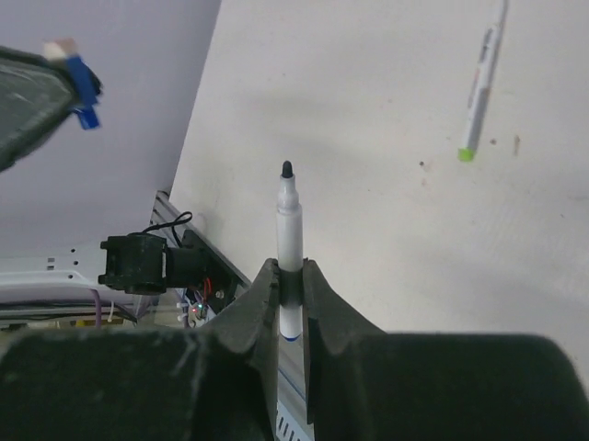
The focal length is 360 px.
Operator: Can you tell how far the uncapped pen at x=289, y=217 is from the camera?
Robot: ~0.119 metres
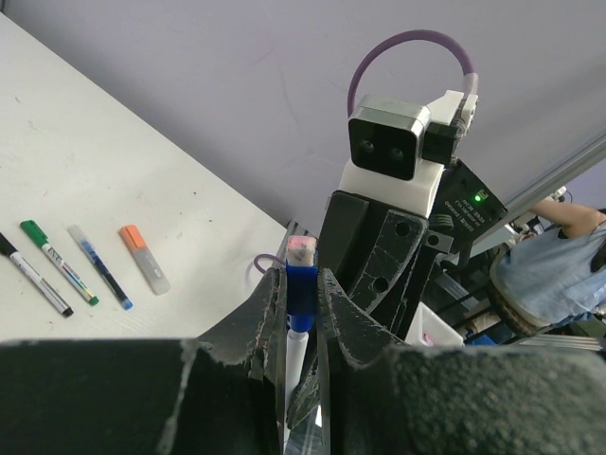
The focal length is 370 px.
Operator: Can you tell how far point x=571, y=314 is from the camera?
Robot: ~1.670 metres
